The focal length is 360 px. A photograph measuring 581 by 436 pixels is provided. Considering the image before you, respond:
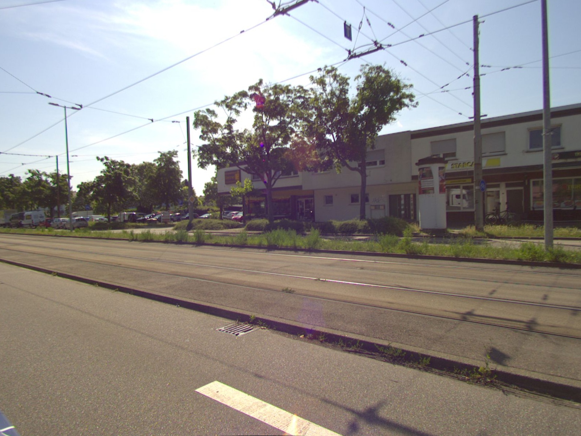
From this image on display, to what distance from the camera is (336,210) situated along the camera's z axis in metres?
34.2

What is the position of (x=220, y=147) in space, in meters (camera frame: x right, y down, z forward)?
(-5.08, -4.96, 25.78)

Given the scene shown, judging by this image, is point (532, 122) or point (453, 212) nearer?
point (532, 122)

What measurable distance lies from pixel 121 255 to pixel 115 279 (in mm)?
5892

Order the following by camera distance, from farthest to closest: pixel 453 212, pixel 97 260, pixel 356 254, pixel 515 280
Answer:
pixel 453 212 → pixel 97 260 → pixel 356 254 → pixel 515 280

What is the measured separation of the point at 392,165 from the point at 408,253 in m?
19.2

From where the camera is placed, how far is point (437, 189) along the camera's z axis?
2040cm

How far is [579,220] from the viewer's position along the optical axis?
20.0 meters

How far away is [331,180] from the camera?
1267 inches

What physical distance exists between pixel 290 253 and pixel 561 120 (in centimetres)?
2003

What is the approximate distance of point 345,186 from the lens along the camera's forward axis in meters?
31.4

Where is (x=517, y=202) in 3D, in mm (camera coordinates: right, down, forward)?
(15884, -1030, 26661)

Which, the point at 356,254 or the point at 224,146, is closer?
the point at 356,254

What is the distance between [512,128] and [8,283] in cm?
2722

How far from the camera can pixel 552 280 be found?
741cm

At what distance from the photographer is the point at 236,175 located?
3914 cm

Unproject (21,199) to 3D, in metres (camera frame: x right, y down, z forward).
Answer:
(-47.86, -3.21, 61.32)

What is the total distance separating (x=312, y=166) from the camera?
3055cm

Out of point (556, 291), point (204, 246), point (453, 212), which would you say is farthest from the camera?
point (453, 212)

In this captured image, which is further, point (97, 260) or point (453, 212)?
point (453, 212)

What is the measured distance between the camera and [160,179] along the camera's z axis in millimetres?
46153

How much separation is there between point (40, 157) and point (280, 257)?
20.6 m

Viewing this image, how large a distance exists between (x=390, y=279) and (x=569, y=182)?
27.6m
